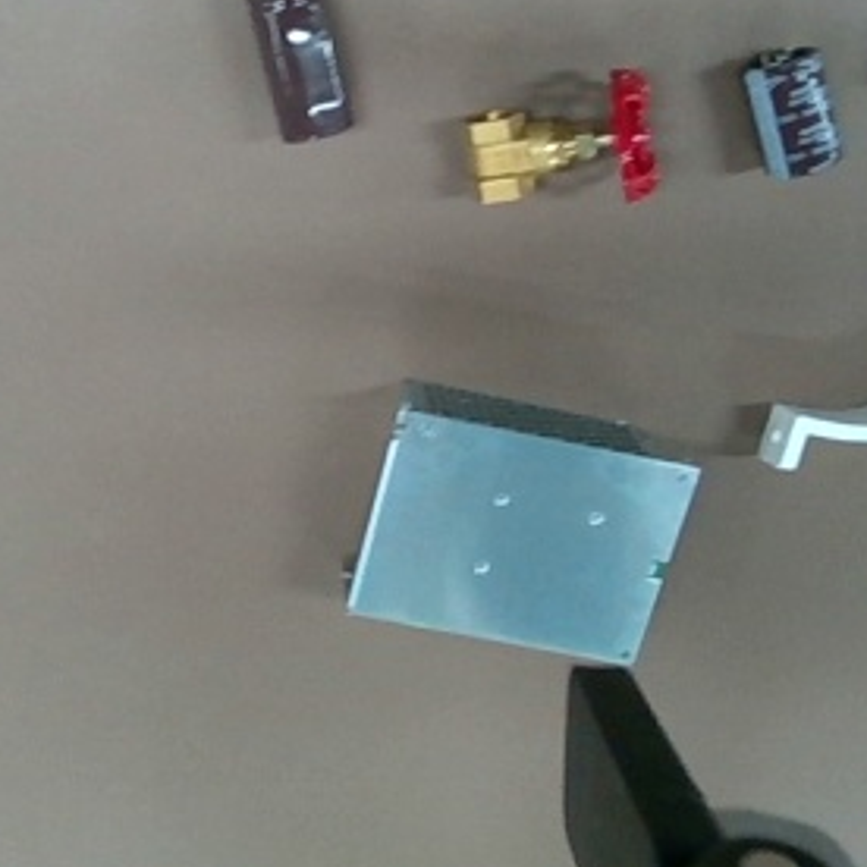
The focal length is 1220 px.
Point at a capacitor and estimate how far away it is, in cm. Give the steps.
Location: (796, 105)
Edges: (779, 51), (805, 174)
Size in the image = √((805 - 779)² + (174 - 51)²) = 126 px
Physical size ≈ 5.0 cm
Depth = focal length × physical size / size in the image = 1220 × 5.0 / 126 = 48.4 cm
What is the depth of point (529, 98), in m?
0.504
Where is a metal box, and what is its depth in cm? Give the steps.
Location: (523, 541)
Edges: (374, 496), (669, 557)
Size in the image = √((669 - 374)² + (557 - 496)²) = 301 px
Physical size ≈ 13.0 cm
Depth = focal length × physical size / size in the image = 1220 × 13.0 / 301 = 52.7 cm
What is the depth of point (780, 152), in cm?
48.5
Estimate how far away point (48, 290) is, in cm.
52.4
